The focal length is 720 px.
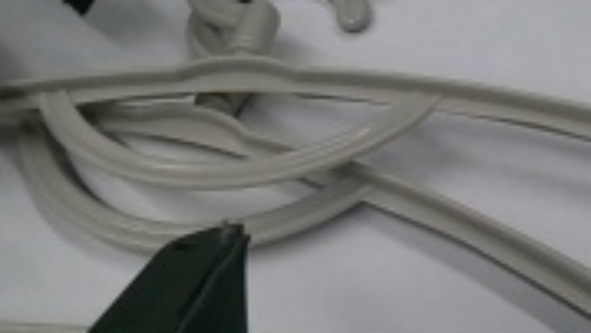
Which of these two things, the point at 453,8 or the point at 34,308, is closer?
the point at 34,308

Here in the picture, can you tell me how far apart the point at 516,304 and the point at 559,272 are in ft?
0.047

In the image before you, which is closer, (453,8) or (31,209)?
(31,209)

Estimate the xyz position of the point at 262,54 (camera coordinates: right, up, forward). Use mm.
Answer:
(-10, 37, 249)

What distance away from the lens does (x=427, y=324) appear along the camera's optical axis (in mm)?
178

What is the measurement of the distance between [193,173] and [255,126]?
2.9 cm

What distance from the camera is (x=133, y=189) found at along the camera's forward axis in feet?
0.751

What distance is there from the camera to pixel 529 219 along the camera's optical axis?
193mm

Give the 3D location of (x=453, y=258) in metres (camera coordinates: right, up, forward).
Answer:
(0.043, -0.025, 0.189)

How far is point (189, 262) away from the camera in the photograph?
8.9 cm

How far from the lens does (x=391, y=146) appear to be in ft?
0.722

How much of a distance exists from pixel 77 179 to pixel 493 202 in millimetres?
128

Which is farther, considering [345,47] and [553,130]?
[345,47]

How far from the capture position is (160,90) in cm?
23.5

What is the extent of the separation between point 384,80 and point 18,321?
0.412 ft

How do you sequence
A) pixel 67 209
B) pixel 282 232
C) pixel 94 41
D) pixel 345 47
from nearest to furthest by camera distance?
pixel 282 232 → pixel 67 209 → pixel 345 47 → pixel 94 41

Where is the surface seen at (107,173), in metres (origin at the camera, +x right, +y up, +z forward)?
(-0.057, -0.002, 0.231)

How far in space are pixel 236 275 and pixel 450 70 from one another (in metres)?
0.163

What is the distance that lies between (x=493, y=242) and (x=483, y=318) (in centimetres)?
2.3

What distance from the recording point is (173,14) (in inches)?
11.35

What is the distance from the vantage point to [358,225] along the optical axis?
20.3 centimetres

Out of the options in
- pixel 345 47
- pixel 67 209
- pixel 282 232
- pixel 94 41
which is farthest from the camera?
pixel 94 41

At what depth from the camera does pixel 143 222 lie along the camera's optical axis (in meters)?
0.215
